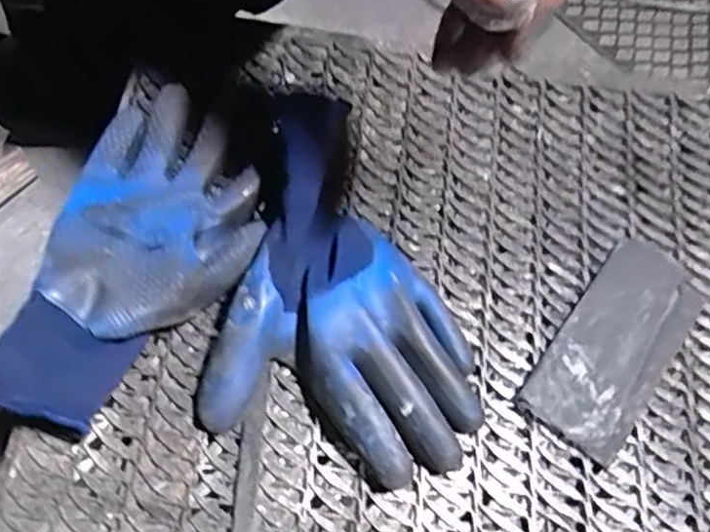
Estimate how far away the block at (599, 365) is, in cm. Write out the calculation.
Edge pixels: (675, 260), (560, 433)
True span: about 12.0 cm
Span in pixels = sqrt((675 - 560)^2 + (433 - 260)^2) = 208 px
Focal length: about 680 px
Distance = focal length * true span / span in pixels = 680 * 12.0 / 208 = 39.2 cm
